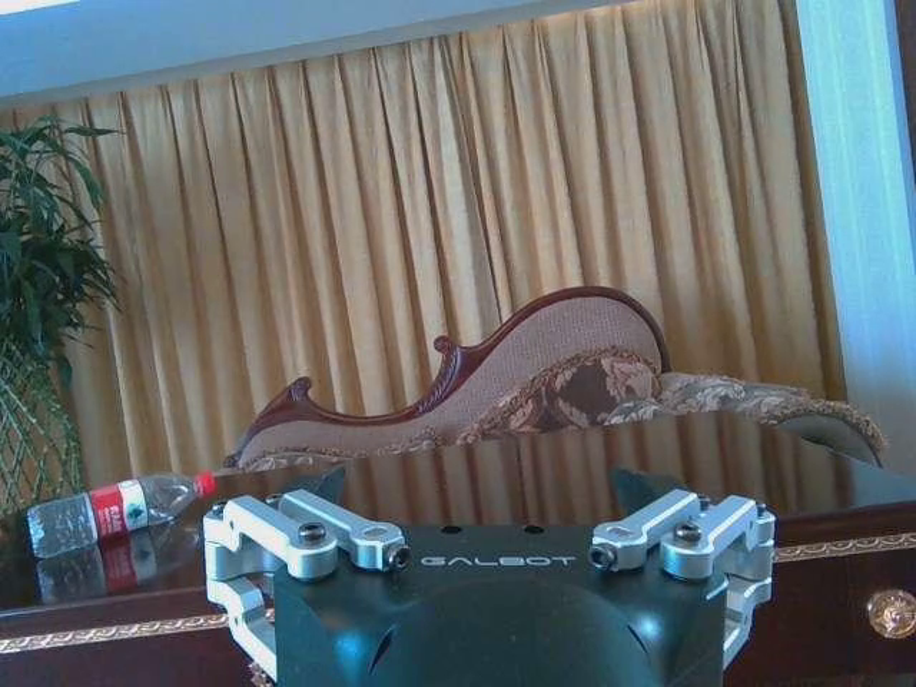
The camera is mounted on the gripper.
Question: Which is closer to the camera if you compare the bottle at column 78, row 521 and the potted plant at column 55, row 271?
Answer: bottle

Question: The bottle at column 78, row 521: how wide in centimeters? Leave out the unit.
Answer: 6

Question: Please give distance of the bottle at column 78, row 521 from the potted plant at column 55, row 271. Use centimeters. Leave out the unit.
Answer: 177

